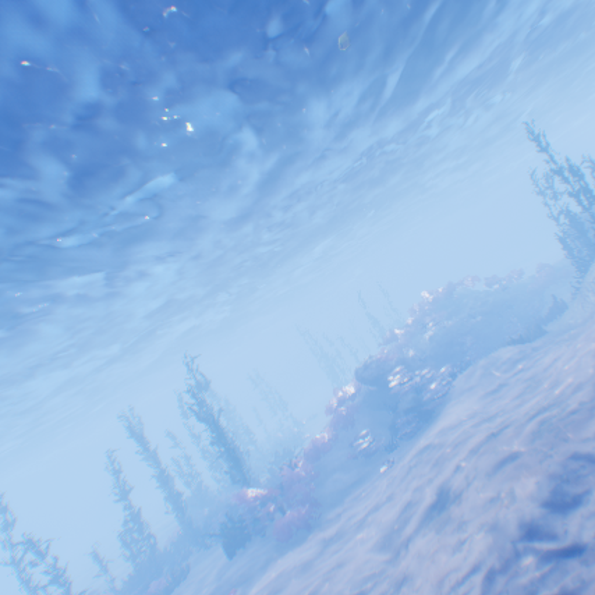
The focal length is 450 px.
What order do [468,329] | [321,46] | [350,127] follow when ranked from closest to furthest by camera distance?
[321,46]
[350,127]
[468,329]

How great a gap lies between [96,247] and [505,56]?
20.5 m

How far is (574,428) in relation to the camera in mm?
8634

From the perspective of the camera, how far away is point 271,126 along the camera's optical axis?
50.1ft

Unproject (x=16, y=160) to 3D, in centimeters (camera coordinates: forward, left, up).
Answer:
(1106, 639, 324)

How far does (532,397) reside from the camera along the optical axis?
1184cm

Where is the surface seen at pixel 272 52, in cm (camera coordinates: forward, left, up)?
(1164, 62, 663)

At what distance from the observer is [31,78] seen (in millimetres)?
9072

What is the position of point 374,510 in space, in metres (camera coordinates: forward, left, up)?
(14.02, -2.45, -6.42)

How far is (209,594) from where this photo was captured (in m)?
17.1

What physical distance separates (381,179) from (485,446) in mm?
22020

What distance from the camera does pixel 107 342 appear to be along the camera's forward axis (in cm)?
3080

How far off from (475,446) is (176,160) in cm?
1207

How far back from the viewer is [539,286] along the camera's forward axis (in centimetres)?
2809

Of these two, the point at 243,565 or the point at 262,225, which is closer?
the point at 243,565

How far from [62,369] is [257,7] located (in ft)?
90.4

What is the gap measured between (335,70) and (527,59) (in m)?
15.3

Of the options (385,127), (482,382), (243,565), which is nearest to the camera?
(482,382)

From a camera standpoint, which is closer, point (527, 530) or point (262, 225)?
point (527, 530)

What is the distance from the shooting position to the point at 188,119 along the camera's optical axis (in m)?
12.7

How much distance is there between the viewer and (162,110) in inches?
464

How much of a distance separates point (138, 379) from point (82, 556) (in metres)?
17.8

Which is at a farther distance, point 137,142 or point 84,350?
point 84,350
